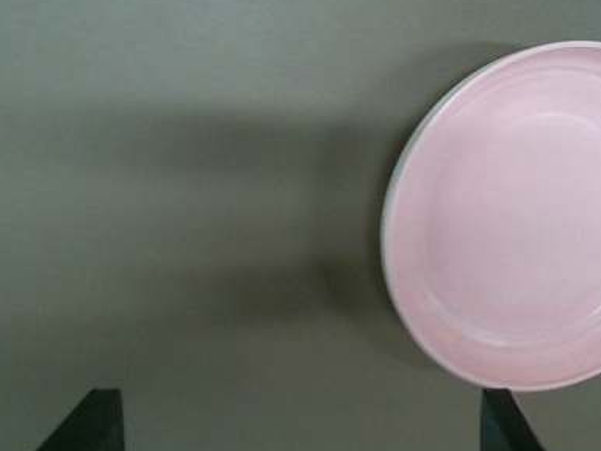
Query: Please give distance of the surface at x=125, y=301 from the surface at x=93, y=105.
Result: 10.4cm
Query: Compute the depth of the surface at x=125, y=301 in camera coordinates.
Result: 33.3cm
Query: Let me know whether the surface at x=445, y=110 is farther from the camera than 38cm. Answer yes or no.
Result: no
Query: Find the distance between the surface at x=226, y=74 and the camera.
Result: 30.4cm
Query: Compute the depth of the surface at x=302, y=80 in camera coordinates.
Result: 30.9cm
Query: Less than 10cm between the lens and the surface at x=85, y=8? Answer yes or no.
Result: no
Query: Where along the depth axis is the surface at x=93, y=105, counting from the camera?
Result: 30.1cm
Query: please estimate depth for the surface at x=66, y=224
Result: 31.7cm
